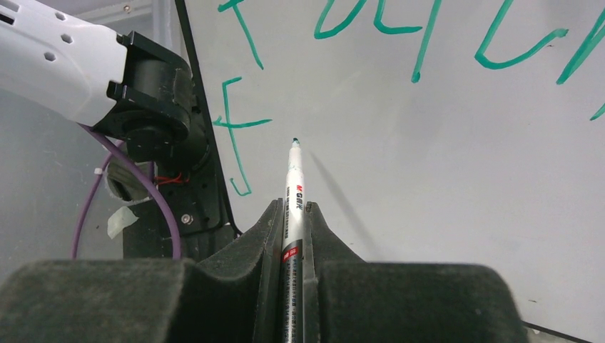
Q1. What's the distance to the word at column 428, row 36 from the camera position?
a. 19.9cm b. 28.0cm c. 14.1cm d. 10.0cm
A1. c. 14.1cm

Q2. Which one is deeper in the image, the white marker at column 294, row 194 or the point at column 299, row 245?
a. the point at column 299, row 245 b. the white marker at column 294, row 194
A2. b. the white marker at column 294, row 194

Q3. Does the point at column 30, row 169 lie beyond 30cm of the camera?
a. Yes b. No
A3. a. Yes

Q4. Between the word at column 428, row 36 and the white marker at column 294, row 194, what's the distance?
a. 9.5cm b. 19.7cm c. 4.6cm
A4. a. 9.5cm

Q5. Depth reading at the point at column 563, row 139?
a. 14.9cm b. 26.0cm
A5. a. 14.9cm

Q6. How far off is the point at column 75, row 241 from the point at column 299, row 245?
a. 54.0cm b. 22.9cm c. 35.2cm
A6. c. 35.2cm

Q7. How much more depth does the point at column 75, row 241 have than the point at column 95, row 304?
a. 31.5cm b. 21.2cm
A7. a. 31.5cm

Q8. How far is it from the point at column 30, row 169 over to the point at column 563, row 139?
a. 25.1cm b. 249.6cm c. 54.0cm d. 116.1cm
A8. c. 54.0cm

